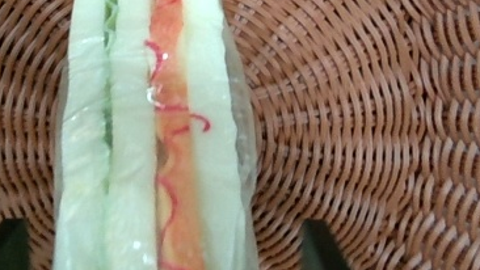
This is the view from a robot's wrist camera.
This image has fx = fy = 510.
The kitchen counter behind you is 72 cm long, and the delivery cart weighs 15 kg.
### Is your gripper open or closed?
Open

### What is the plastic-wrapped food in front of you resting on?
A brown woven wicker surface

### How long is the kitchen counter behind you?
72 cm

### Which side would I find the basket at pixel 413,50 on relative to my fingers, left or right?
For the basket at pixel 413,50, it's right.

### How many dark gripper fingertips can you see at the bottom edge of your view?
Two

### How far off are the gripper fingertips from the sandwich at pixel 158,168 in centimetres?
It's 4.4 centimeters.

